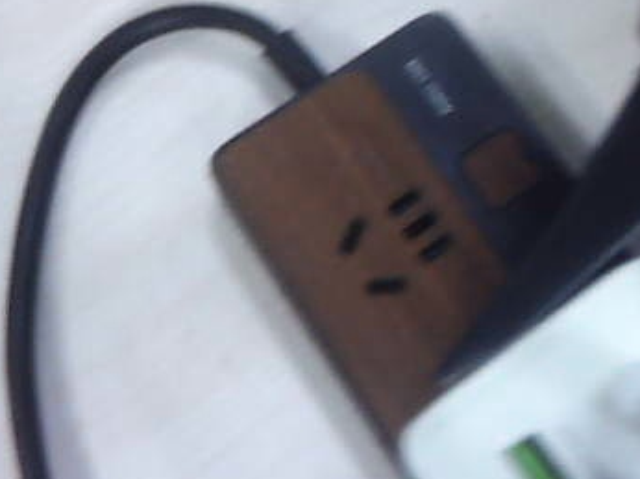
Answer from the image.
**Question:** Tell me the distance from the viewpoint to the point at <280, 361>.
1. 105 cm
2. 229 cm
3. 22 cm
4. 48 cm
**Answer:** 3. 22 cm

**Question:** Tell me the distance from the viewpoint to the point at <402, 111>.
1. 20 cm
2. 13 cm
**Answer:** 1. 20 cm

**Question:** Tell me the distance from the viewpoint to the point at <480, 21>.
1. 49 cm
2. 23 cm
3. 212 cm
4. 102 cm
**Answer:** 2. 23 cm

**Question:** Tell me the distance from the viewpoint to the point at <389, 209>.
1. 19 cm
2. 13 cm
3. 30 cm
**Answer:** 1. 19 cm

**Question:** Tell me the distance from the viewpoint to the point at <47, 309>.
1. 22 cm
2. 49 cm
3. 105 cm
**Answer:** 1. 22 cm

